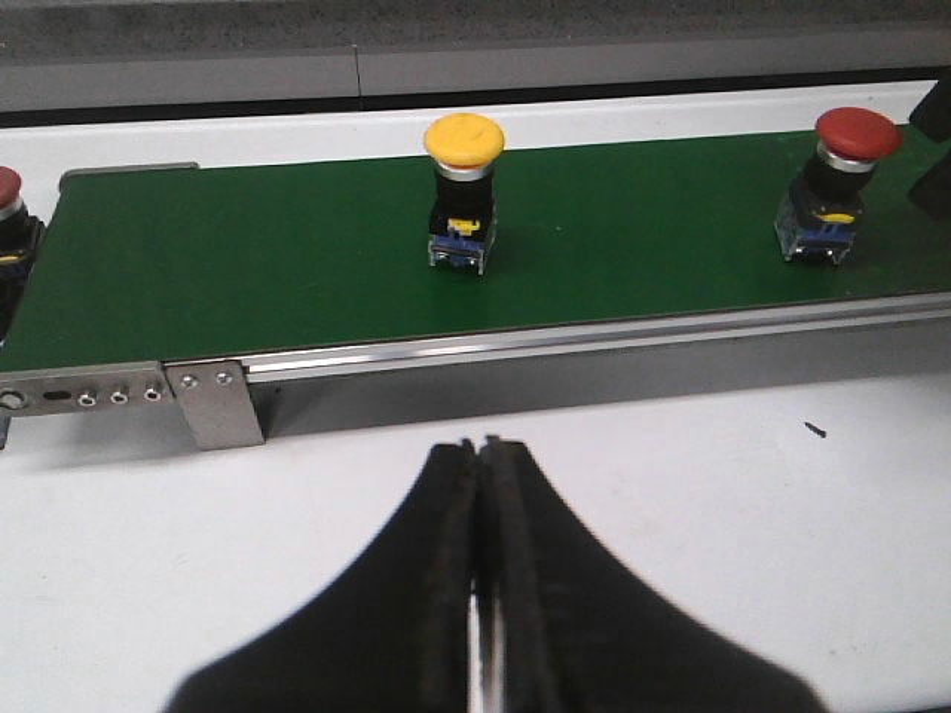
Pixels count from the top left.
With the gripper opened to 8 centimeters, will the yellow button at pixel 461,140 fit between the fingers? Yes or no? Yes
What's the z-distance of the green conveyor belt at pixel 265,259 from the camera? 382 millimeters
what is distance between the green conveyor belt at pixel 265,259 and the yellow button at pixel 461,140 127 millimeters
